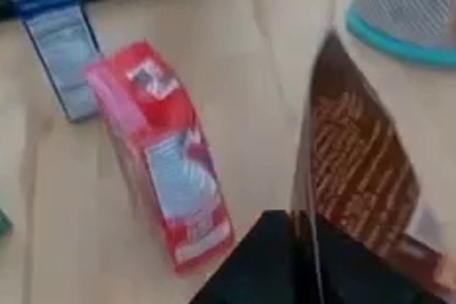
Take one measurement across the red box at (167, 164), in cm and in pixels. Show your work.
Physical size ≈ 13.3 cm
Edges: (123, 50), (205, 260)
Size in the image = √((205 − 123)² + (260 − 50)²) = 225 px
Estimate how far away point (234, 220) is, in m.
0.407
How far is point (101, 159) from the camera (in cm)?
45.8
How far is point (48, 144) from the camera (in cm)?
47.6
